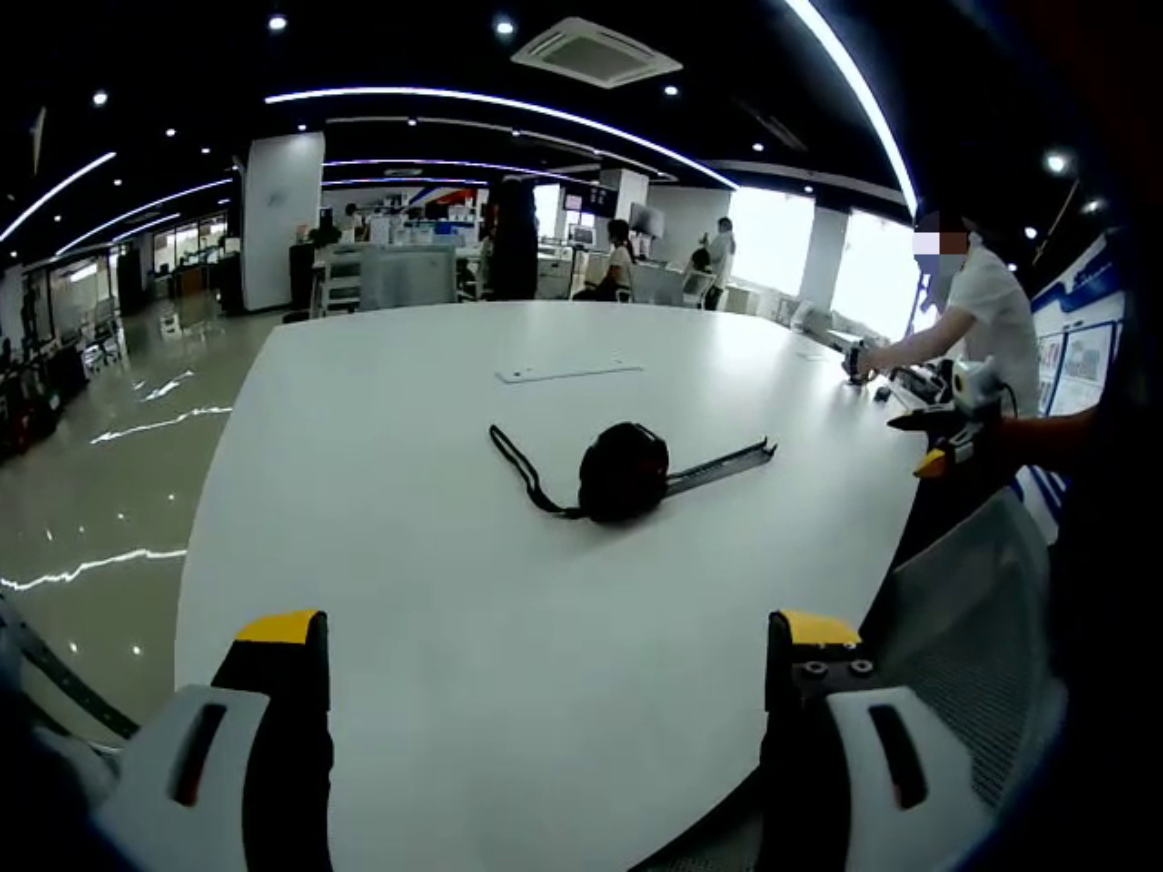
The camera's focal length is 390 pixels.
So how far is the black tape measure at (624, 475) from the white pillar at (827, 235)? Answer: 5.654 meters
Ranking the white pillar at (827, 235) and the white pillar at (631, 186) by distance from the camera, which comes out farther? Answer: the white pillar at (631, 186)
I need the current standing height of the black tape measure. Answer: 0.081 meters
